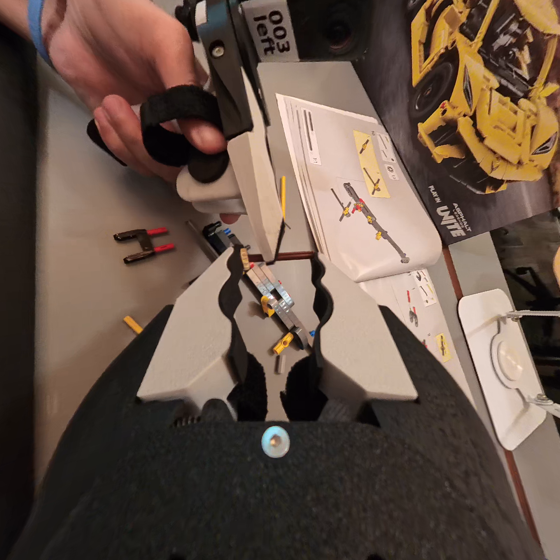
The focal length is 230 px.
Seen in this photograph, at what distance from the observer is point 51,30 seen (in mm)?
137

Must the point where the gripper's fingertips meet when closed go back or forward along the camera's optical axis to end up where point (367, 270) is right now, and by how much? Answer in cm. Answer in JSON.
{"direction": "forward", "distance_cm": 13.3}

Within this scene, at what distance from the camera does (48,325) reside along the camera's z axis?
0.539ft

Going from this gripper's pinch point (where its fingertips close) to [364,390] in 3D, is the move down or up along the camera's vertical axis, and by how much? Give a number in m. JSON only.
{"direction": "down", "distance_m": 0.045}

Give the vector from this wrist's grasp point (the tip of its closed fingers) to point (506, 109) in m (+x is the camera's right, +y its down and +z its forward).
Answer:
(0.275, -0.192, 0.133)

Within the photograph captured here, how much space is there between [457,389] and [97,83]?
0.240 metres

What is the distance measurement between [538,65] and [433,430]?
1.360 ft

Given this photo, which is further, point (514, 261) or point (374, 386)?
point (514, 261)

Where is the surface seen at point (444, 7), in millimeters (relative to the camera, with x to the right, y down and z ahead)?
(204, -338, 292)

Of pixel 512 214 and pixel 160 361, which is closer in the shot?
pixel 160 361

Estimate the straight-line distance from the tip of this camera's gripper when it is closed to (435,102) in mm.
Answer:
372

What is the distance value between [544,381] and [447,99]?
2051 mm

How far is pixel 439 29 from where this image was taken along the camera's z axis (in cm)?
30.3

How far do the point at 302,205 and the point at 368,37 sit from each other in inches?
6.08

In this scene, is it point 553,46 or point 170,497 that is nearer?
point 170,497

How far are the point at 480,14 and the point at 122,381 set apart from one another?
1.582 feet

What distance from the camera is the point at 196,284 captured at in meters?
0.106

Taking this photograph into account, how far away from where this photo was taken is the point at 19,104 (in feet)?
0.570

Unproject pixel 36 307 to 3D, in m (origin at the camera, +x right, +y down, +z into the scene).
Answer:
(-0.170, 0.019, 0.164)

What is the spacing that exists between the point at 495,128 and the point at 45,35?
17.49 inches

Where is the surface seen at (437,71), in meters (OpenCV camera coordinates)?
(0.214, -0.283, 0.319)

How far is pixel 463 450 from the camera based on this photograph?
52 mm

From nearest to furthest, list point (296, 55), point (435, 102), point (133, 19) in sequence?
1. point (133, 19)
2. point (296, 55)
3. point (435, 102)

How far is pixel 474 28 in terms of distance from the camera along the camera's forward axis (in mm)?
280

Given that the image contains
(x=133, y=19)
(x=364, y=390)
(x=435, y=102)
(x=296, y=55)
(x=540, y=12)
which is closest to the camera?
(x=364, y=390)

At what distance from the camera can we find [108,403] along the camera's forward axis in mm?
60

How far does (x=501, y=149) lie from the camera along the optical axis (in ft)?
0.988
